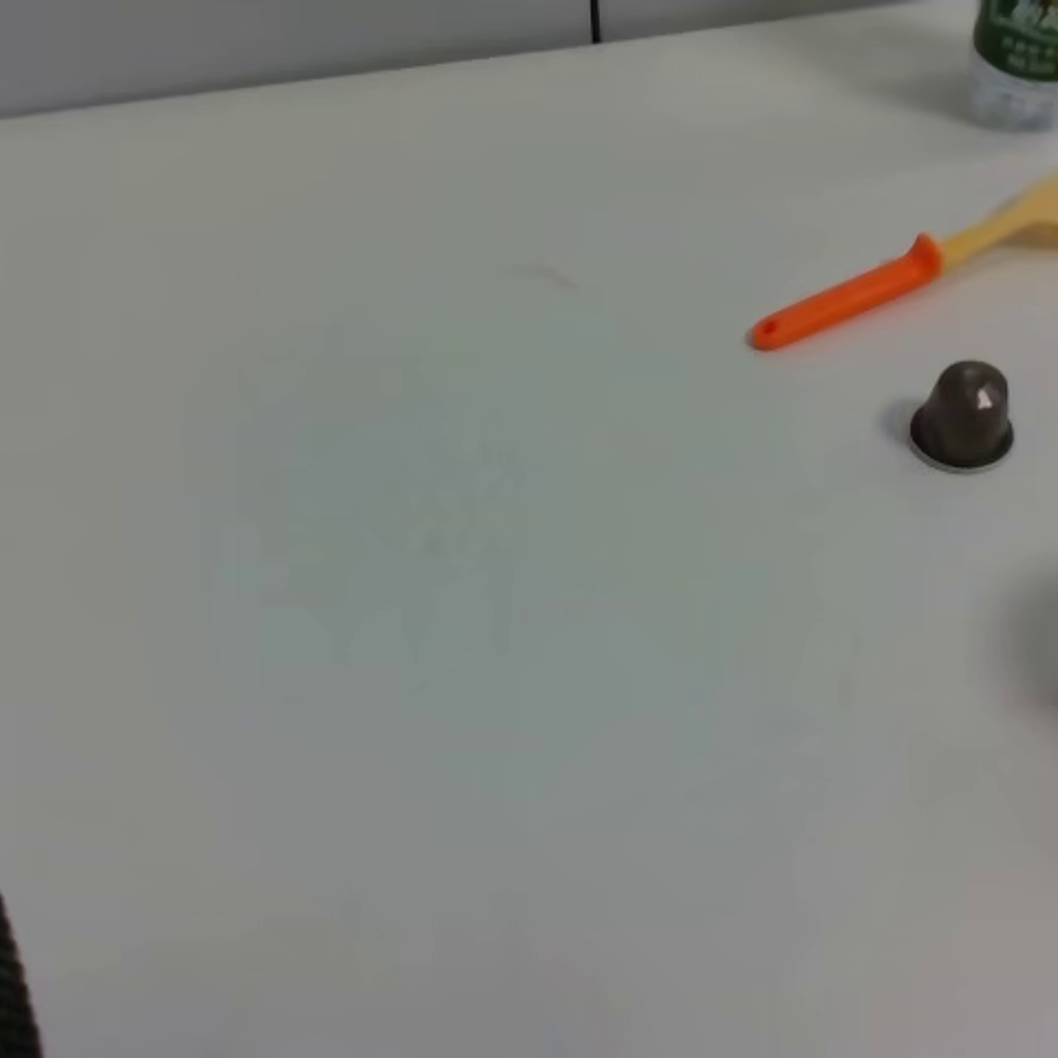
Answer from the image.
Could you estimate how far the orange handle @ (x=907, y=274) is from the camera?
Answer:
53.2 cm
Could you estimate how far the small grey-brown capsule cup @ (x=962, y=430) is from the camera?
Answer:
47.3 cm
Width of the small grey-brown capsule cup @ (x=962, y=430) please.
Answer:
3.2 cm
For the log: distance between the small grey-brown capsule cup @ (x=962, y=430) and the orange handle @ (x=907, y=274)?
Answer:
8.9 cm
